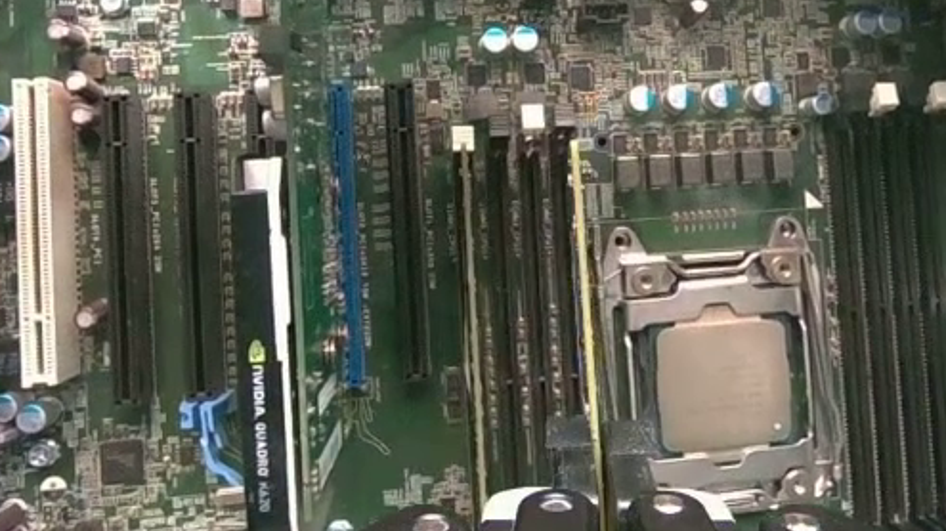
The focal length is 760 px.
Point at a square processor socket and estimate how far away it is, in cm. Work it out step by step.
Position in the image: (725, 367)
Edges: (655, 384), (789, 375)
Size in pixels = √((789 - 655)² + (384 - 375)²) = 134 px
Actual size ≈ 4.4 cm
Depth = focal length · actual size / size in pixels = 760 · 4.4 / 134 = 25.0 cm
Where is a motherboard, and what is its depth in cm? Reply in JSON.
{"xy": [316, 237], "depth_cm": 18.3}
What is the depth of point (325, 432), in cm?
17.9
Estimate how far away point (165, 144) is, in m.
0.228
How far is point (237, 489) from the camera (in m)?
0.223
